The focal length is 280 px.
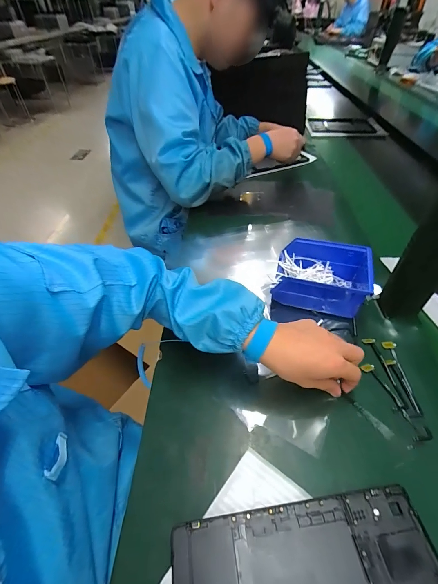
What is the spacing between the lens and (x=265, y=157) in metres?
0.720

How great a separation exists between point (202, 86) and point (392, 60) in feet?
4.790

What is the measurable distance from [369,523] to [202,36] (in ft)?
3.250

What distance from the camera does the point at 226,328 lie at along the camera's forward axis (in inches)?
12.59

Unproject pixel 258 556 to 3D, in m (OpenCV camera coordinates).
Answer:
(0.037, 0.243, 0.259)

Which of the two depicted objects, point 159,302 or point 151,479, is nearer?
point 151,479

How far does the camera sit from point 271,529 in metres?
0.271

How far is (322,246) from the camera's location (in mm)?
470

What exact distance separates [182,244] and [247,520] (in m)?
0.629

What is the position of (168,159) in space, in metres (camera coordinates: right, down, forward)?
(-0.109, -0.289, 0.612)

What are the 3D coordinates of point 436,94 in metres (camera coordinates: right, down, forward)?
(1.118, -1.014, 1.444)

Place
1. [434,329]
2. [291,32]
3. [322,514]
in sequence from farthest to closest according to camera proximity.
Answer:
[291,32] → [434,329] → [322,514]

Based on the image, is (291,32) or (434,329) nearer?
(434,329)

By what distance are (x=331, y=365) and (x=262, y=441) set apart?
0.396 feet

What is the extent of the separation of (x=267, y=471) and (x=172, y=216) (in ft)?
2.188

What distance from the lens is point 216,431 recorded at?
0.343 m

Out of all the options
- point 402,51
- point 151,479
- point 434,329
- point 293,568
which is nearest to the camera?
point 293,568

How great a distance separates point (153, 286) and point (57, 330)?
12.9cm

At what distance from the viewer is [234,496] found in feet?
0.954

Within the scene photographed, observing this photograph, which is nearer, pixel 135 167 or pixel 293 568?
pixel 293 568

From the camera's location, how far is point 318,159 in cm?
85.7

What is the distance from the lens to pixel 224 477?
305 millimetres

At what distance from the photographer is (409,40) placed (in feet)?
5.193
